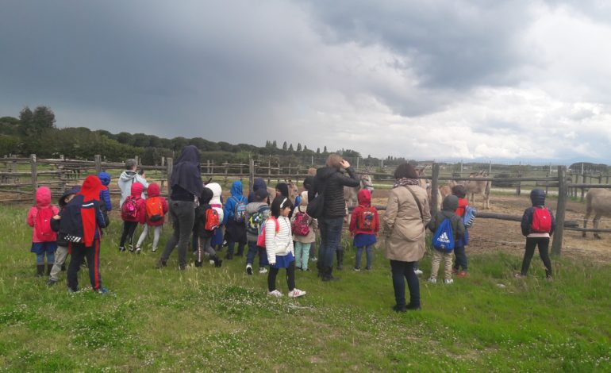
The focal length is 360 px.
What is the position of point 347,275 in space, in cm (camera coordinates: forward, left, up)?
(652, -77, -161)

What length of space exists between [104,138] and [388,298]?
182ft

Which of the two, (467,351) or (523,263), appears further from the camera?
(523,263)

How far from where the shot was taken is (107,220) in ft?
20.6

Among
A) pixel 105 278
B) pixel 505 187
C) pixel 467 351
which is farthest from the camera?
pixel 505 187

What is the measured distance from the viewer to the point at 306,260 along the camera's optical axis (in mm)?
6695

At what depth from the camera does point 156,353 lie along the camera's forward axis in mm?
3518

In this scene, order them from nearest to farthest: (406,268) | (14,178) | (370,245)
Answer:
(406,268) → (370,245) → (14,178)

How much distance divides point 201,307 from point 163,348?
1043 mm

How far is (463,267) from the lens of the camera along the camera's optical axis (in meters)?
6.58

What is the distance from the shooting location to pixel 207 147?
7281cm

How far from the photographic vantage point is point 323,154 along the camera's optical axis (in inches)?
2126

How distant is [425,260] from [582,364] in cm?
386

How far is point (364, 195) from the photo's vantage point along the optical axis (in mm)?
6676

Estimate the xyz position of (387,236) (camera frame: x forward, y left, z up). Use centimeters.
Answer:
(496, -113, -68)

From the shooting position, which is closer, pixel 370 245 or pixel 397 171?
pixel 397 171

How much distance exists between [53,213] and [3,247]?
3.03 metres

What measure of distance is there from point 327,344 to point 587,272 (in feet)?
17.3

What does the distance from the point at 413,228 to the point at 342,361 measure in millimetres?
1944

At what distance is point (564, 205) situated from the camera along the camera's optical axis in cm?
742

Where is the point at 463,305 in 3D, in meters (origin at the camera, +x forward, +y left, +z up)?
(5.17, -2.26, -1.71)

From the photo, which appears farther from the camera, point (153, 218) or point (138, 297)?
point (153, 218)

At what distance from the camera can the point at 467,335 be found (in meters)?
4.29
